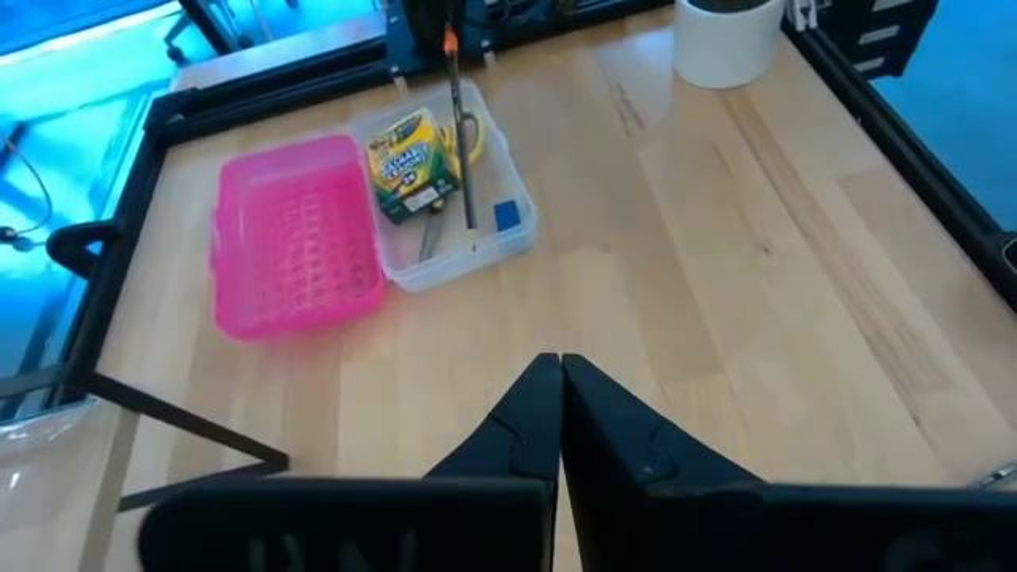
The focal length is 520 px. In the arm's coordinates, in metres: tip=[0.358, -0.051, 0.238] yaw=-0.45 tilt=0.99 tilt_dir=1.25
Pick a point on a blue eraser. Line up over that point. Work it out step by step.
Blue eraser: pixel (506, 208)
Going straight down, the gripper lands at: (611, 561)
Error right in the picture: about -0.062 m
Error up in the picture: about 0.281 m
Picture right, in the arm's axes = (cos(yaw), sin(yaw)) = (cos(-0.45), sin(-0.45)) = (0.900, -0.435)
Picture up, in the arm's axes = (-sin(yaw), cos(yaw)) = (0.435, 0.900)
Move = error right * picture right + error up * picture up = -0.062 * (0.900, -0.435) + 0.281 * (0.435, 0.900) = (0.066, 0.280) m
New position = tip + move = (0.358, -0.051) + (0.066, 0.280) = (0.424, 0.229) m
Distance to move = sqrt(0.066^2 + 0.280^2) = 0.288 m
Lined up before the move (within 0.02 m)? 0.288 >= 0.02, so no
